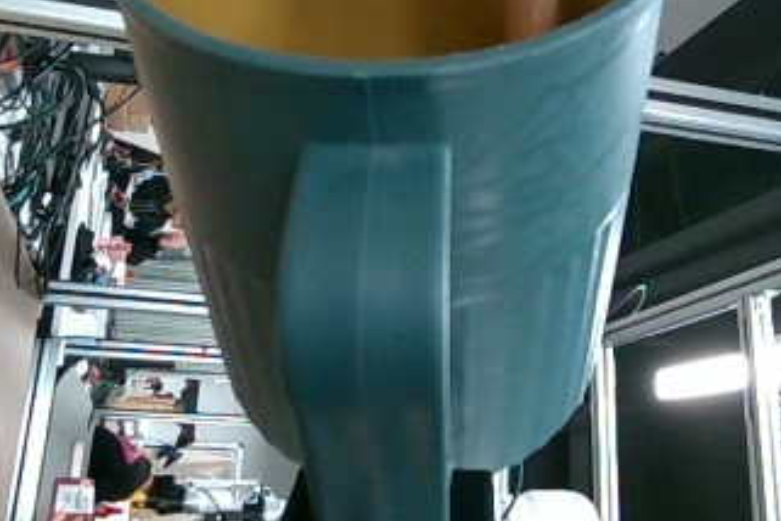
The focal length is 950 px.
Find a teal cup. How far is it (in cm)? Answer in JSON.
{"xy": [400, 178], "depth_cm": 10.1}
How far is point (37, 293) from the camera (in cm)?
157.2
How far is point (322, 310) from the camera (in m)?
0.093
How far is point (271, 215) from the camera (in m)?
0.112
